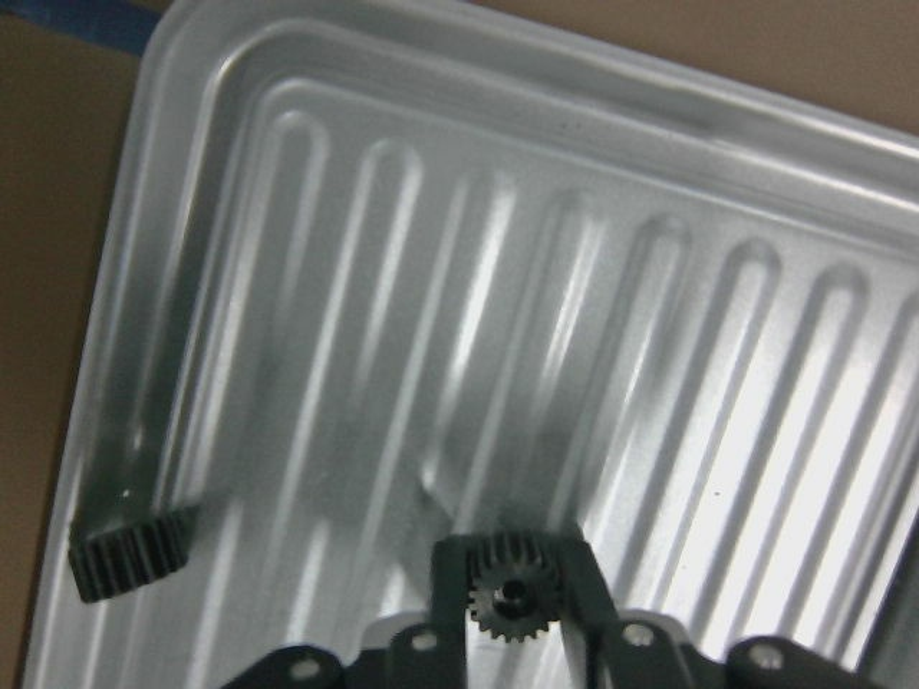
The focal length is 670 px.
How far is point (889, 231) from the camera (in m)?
0.146
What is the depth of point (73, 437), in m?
0.140
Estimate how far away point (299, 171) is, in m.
0.143
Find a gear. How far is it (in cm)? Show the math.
Location: (514, 582)
Edge pixels: (515, 533), (515, 638)
Span in the image = 638 - 533 = 105 px
Real span ≈ 2.3 cm
Depth = focal length * real span / span in the image = 670 * 2.3 / 105 = 14.7 cm
